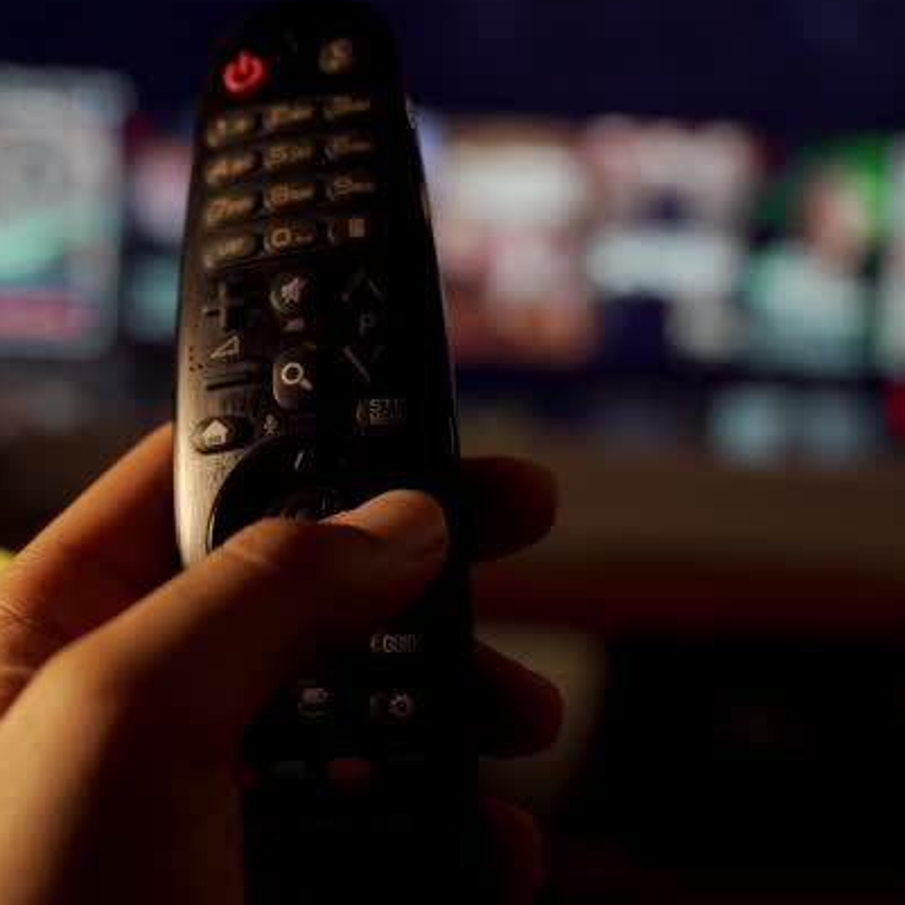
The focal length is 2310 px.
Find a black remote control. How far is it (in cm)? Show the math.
Position in the image: (326, 432)
Edges: (285, 5), (373, 892)
Apparent span = sqrt((373 - 285)^2 + (892 - 5)^2) = 891 px
Physical span: about 15.5 cm
Distance = focal length * physical span / apparent span = 2310 * 15.5 / 891 = 40.2 cm
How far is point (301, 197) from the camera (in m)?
0.420
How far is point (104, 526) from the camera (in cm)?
40.7
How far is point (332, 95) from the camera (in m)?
0.431
